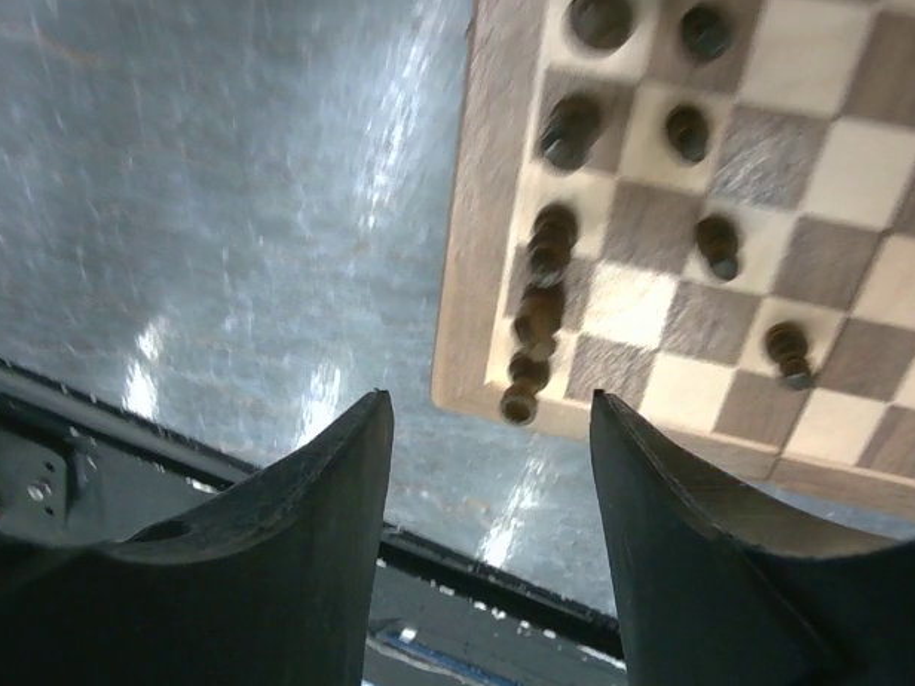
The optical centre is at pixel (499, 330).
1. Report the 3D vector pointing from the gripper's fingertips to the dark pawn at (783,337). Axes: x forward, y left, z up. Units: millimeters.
(72, -101, 15)
